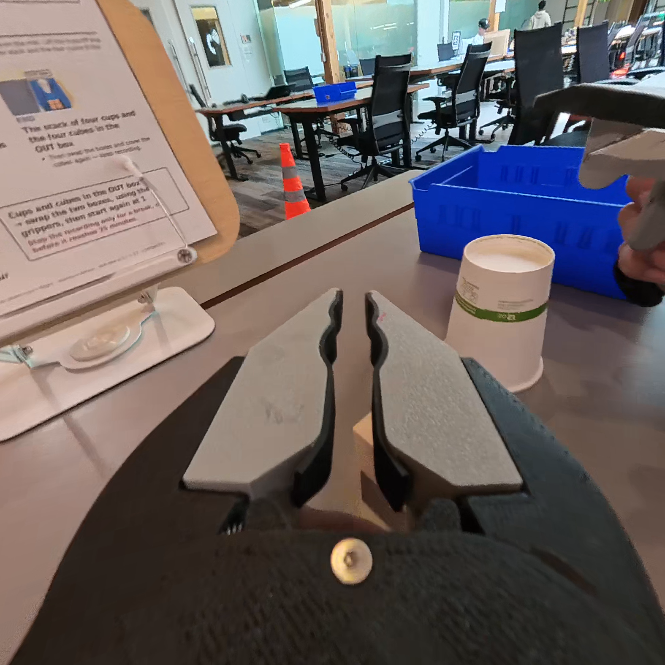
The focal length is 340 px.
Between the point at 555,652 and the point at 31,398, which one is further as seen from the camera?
the point at 31,398

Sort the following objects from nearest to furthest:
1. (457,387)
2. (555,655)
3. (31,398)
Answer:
1. (555,655)
2. (457,387)
3. (31,398)

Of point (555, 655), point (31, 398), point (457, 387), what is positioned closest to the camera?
point (555, 655)

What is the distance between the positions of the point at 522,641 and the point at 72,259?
349mm

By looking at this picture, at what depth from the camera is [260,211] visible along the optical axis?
320.4 centimetres

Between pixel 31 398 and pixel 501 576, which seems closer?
pixel 501 576

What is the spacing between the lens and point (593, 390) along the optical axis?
0.869 feet

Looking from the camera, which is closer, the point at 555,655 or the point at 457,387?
the point at 555,655

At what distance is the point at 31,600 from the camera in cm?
22.3

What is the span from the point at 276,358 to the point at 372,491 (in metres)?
0.178

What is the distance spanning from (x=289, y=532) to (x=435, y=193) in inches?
17.23

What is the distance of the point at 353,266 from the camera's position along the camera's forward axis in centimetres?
49.1

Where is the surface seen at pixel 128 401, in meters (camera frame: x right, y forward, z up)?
(-0.194, 0.345, -0.065)

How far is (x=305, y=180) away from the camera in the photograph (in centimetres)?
384.9

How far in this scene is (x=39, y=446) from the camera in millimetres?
319

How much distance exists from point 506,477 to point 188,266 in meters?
0.334

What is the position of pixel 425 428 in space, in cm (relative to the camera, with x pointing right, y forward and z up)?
(2.1, 7.4, -2.1)

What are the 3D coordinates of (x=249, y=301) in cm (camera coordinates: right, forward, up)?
(-10.6, 45.6, 4.3)

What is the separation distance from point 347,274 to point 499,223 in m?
0.201

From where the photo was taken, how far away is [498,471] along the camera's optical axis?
0.213ft

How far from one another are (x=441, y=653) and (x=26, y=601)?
294 mm

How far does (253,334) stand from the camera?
0.400 metres

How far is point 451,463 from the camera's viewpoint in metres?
0.067
